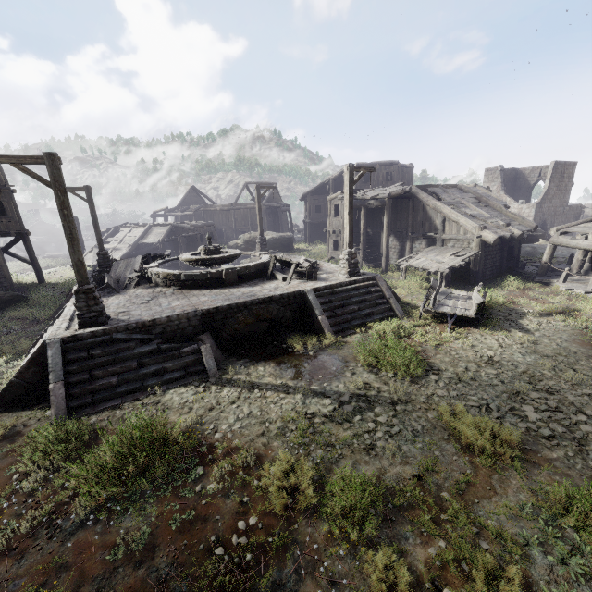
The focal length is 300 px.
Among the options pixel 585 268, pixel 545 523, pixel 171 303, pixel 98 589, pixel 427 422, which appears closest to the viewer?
pixel 98 589

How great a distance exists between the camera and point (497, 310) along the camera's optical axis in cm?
1295

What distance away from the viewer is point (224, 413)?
7.16 meters

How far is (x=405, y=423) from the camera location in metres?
6.57

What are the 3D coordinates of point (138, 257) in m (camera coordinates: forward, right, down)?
(15.31, -8.16, -1.99)

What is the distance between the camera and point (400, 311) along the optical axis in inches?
495

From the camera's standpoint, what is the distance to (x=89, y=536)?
4.53m

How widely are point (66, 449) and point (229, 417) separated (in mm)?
3404

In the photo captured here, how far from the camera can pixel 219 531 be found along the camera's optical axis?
4613 millimetres

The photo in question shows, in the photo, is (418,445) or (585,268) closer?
(418,445)

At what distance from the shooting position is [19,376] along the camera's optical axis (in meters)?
7.73

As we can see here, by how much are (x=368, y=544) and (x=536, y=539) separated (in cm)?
239

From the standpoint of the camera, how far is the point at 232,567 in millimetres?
4305

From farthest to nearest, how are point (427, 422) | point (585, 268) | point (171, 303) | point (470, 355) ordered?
point (585, 268) → point (171, 303) → point (470, 355) → point (427, 422)

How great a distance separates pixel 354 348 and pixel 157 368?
6176 mm

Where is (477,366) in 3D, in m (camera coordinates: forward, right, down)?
(8.65, 5.31, 2.07)

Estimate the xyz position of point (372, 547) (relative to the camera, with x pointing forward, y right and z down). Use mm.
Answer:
(4211, 1086, 3573)

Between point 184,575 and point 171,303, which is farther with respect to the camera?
point 171,303

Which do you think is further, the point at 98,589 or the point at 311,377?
the point at 311,377

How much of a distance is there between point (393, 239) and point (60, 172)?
64.9ft

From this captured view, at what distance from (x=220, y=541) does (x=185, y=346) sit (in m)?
5.65

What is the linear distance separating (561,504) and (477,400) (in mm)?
2696

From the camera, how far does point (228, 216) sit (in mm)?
41531
